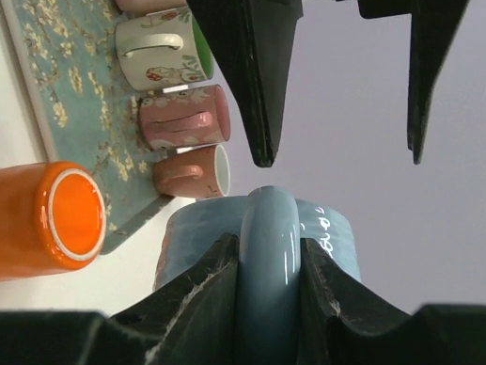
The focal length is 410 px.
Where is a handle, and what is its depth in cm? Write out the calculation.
Position in the image: (159, 39)
Opposite edges: (120, 48), (182, 39)
Span in pixels = sqrt((182 - 120)**2 + (48 - 39)**2) = 63 px
Actual span ~ 8.0 cm
Distance from the camera = focal length * actual span / span in pixels = 410 * 8.0 / 63 = 52.1 cm
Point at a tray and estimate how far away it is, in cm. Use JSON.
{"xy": [59, 8], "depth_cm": 43.6}
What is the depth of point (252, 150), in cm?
17.0
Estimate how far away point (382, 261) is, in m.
0.74
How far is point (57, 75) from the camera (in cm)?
42.0
